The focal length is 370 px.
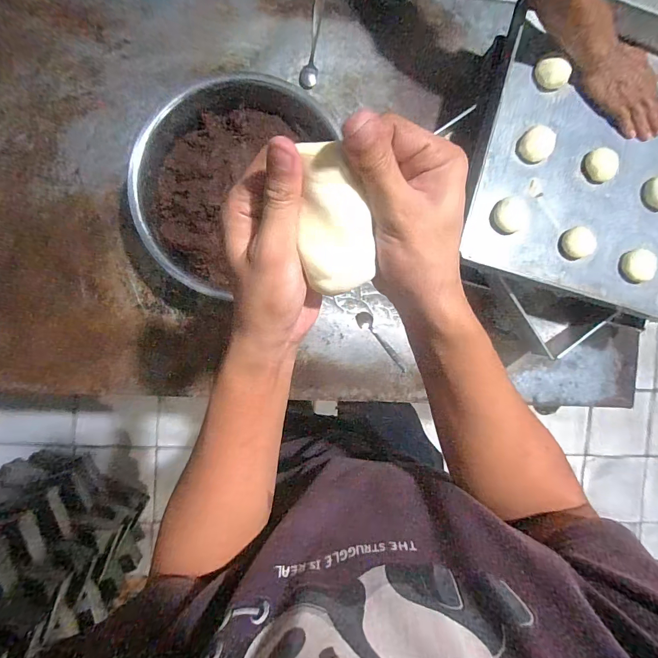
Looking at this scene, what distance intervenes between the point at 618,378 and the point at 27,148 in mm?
1246

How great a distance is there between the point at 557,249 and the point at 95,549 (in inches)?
55.54

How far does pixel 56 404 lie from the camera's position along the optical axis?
135.8cm

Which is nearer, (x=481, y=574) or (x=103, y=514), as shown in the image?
(x=481, y=574)

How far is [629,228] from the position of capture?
0.648 metres

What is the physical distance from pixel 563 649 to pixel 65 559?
126.2 cm

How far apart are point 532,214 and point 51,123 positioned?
2.811 ft

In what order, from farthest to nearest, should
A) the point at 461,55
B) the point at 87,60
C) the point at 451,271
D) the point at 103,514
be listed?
1. the point at 103,514
2. the point at 461,55
3. the point at 87,60
4. the point at 451,271

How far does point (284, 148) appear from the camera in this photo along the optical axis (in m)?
0.196

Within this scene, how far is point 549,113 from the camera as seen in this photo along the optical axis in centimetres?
63.2

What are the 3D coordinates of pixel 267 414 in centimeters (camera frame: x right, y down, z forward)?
(-4.9, 6.8, 29.6)

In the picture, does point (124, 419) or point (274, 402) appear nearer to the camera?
point (274, 402)

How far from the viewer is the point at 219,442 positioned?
11.41 inches

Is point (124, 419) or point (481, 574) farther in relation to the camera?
point (124, 419)

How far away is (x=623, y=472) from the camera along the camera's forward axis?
1.636 m

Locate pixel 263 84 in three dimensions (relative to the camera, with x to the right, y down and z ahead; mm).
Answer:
(-104, -388, 575)

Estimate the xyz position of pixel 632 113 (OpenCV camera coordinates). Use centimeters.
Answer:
(51.9, -37.1, 63.9)

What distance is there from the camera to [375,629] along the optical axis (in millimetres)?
228

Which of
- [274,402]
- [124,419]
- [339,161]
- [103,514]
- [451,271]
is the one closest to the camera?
[339,161]

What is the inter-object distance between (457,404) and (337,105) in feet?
2.138

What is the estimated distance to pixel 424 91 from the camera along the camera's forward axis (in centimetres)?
72.6

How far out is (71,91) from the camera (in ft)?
2.090

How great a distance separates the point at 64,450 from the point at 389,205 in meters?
1.630
